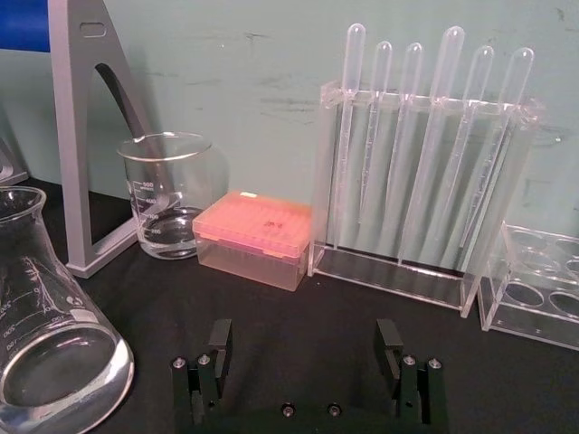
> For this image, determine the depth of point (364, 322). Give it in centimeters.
It's about 31.5 centimeters away.
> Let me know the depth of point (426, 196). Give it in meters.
The camera is 0.355 meters from point (426, 196).
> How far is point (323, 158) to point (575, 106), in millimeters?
Best guess: 211 millimeters.
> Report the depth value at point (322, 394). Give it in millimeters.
The depth is 253 millimeters.
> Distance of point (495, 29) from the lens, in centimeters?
Close to 27.6 centimeters.
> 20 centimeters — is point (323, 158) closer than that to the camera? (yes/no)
no
